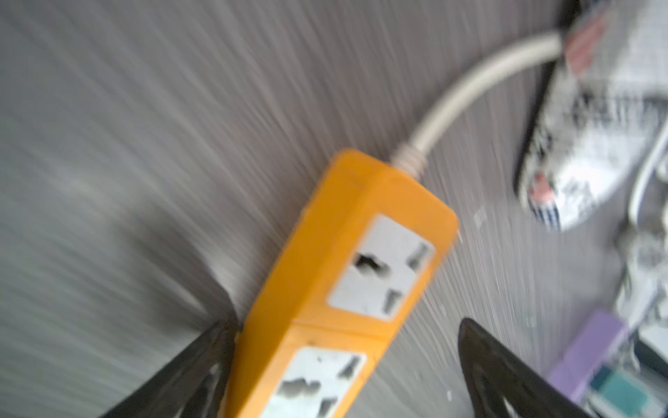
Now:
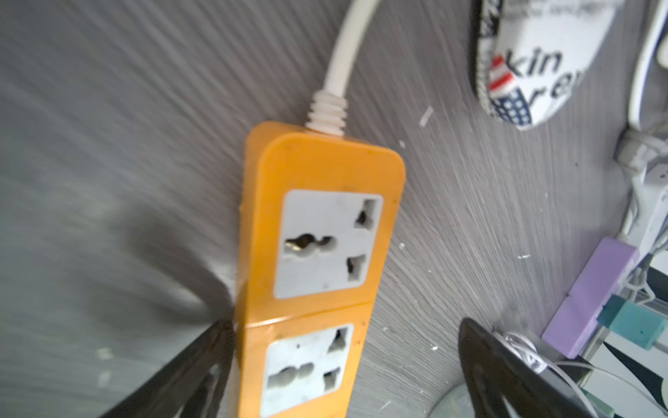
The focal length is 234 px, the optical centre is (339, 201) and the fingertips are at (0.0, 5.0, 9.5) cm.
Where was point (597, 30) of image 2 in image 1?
[615, 172]
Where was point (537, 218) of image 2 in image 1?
[546, 289]
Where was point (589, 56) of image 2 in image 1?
[609, 190]
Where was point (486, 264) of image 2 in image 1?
[501, 325]
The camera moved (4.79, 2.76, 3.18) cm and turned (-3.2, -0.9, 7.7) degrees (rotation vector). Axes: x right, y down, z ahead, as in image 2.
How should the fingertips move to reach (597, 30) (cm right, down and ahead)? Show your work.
Match in image 1: (615, 172)
Lens distortion: small, but non-square pixels can throw off triangulation
Depth by eye ≈ 9.3 cm
Right of the camera ≈ 10.3 cm
Down from the camera ≈ -6.4 cm
Offset = (right, down, depth) - fingertips = (10.3, -6.4, 9.3) - (0.0, 5.0, 9.5) = (10.3, -11.4, -0.2) cm
Between the fingers? no
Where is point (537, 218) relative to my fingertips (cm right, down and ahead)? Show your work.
Match in image 1: (546, 289)
Lens distortion: small, but non-square pixels can throw off triangulation
Depth by eye ≈ 19.8 cm
Right of the camera = (x - centre x) * depth / focal length = (537 - 339) * 19.8 / 234 = 16.8 cm
Down from the camera = (y - centre y) * depth / focal length = (218 - 201) * 19.8 / 234 = 1.4 cm
Offset = (right, down, depth) - fingertips = (16.8, 1.4, 19.8) - (0.0, 5.0, 9.5) = (16.8, -3.6, 10.3) cm
Between the fingers? no
